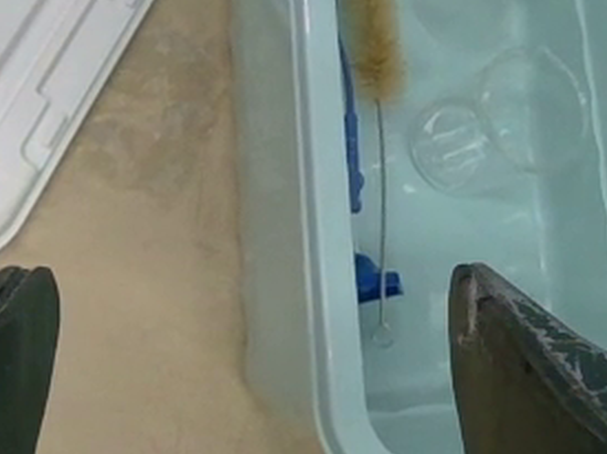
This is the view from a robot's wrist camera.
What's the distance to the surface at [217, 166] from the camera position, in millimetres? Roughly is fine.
425
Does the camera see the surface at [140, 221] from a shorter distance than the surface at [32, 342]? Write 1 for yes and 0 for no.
0
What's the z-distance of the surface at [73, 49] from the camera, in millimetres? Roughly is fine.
396
